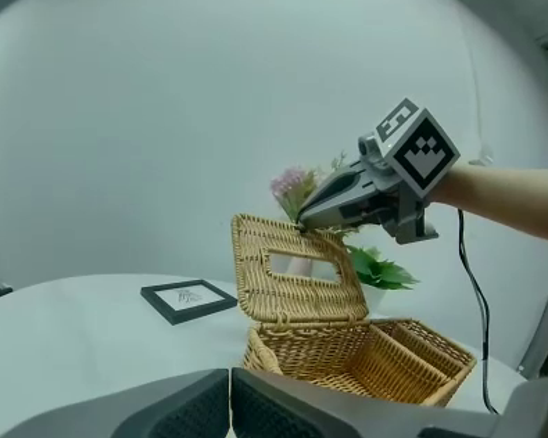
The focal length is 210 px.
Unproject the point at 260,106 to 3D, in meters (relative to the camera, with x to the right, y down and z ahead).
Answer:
(-0.028, -0.304, 0.556)

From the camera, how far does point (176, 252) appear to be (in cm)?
54.1

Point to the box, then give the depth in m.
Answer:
(376, 361), 0.226 m

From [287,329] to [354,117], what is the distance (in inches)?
23.23

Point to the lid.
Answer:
(293, 272)

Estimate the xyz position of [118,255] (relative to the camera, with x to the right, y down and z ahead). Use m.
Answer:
(-0.472, 0.095, 0.526)

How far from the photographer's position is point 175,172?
539 millimetres

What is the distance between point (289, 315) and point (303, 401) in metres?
0.140

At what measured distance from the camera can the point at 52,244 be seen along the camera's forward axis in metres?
0.502

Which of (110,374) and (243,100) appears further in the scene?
(243,100)

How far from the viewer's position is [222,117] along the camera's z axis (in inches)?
21.56

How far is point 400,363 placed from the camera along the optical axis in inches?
7.89

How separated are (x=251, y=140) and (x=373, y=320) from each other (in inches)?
19.26

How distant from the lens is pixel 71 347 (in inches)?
5.38

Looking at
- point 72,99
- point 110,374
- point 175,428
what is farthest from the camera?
point 72,99

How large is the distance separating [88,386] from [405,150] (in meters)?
0.378

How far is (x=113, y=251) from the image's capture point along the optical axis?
0.525 meters

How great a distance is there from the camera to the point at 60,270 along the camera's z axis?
1.658ft

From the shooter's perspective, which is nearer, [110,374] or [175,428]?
[175,428]
